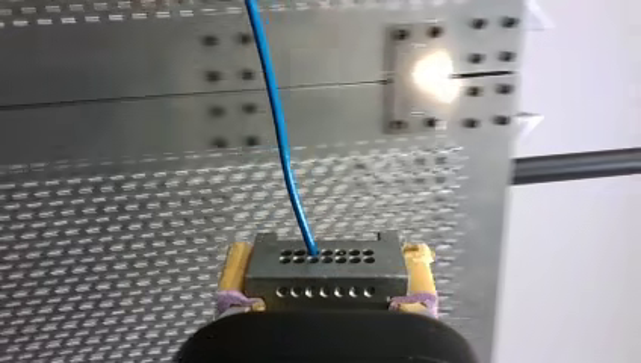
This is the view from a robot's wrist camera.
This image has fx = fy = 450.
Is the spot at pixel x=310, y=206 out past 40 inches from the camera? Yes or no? No
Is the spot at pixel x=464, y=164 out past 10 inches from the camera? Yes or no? Yes
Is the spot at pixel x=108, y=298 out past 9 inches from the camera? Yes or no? Yes
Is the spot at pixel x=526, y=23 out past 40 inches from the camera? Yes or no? No
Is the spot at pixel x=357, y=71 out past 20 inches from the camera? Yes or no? No
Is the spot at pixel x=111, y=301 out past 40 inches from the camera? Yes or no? No
